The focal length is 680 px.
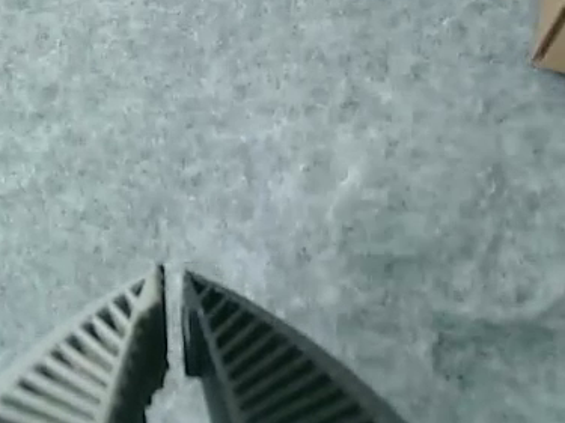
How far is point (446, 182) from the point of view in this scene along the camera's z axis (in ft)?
0.784

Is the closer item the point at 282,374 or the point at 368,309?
the point at 282,374

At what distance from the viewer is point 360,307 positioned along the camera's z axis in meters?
0.228

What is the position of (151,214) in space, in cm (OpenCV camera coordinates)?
(-4.7, 0.1, 24.0)

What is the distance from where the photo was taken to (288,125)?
0.807ft

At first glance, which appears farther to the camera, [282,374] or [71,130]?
[71,130]

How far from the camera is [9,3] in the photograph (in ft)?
0.871

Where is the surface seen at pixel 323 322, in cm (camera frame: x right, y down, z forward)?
(1.3, 3.6, 22.7)

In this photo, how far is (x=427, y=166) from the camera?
0.241 m

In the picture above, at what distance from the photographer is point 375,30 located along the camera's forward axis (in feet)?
0.835

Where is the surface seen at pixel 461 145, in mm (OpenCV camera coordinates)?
(63, -23, 243)

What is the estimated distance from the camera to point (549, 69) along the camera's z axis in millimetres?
251

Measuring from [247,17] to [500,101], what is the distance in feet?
0.322

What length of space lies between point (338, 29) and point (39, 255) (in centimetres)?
13.8

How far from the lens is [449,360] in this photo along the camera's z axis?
224 mm

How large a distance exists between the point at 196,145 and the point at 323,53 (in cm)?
5.9

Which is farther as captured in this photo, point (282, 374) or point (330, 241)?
point (330, 241)

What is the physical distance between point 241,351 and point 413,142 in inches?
6.13

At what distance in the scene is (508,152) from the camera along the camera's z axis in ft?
0.793

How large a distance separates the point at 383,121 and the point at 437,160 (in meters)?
0.023

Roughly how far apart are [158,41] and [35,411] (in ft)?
0.634
